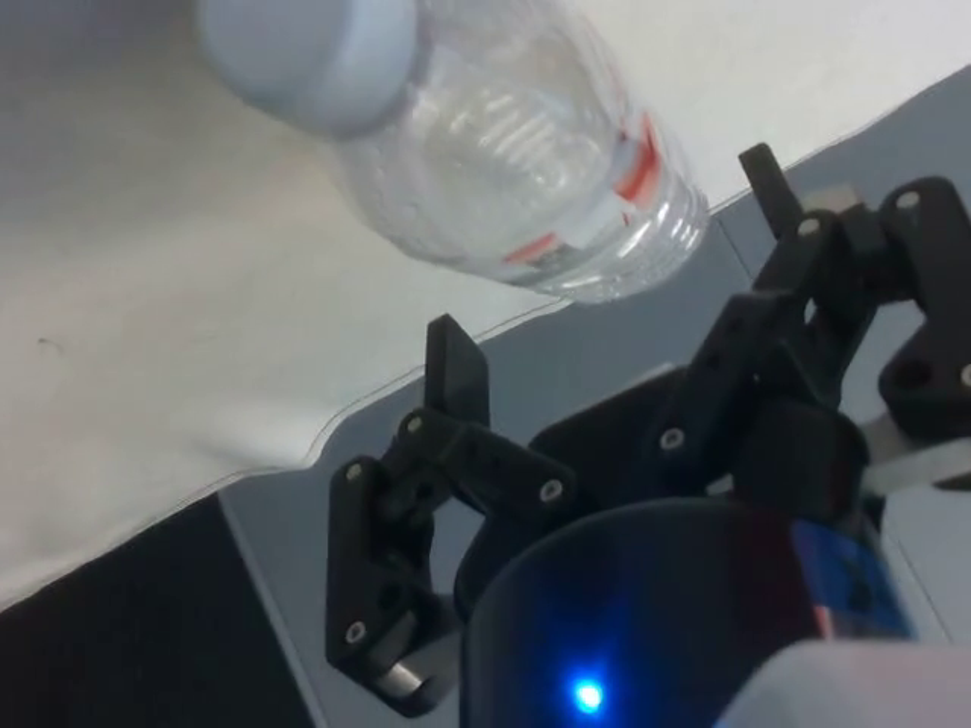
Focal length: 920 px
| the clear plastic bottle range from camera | 7.0 inches |
